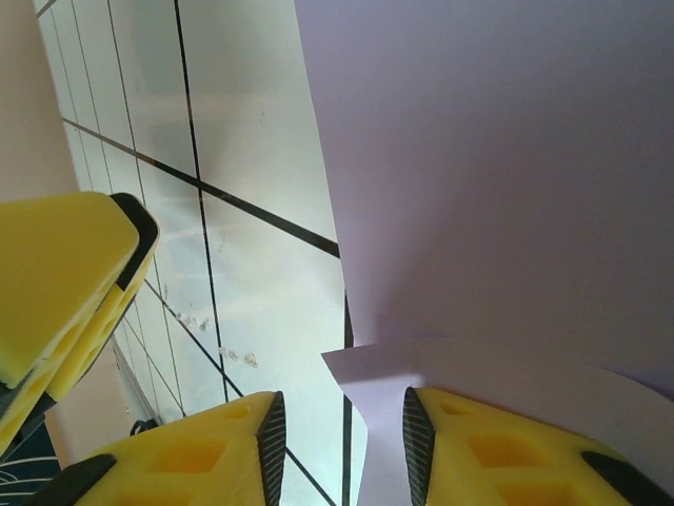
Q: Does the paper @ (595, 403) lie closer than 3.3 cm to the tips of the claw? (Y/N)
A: N
